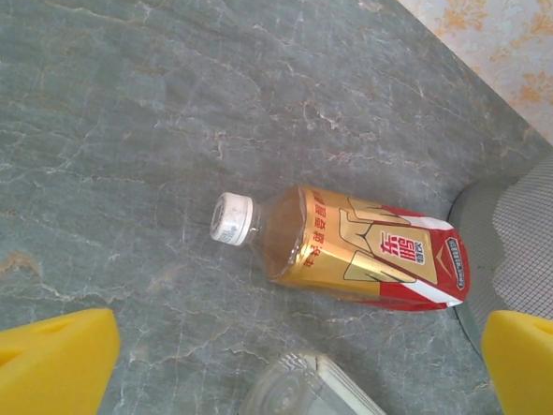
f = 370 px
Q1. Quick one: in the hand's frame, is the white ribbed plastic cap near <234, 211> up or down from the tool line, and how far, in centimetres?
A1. 3.1 cm down

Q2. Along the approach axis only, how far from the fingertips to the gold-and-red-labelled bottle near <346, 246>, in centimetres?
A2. 11.5 cm

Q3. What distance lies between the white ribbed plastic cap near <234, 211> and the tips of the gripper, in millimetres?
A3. 126 mm

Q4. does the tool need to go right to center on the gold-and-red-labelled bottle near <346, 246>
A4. Yes

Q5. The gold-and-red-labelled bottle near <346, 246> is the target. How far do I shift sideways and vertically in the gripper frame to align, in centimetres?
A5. 2.8 cm right, then 5.4 cm down

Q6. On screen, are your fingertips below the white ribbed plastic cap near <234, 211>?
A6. Yes

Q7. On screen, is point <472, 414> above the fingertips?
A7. No

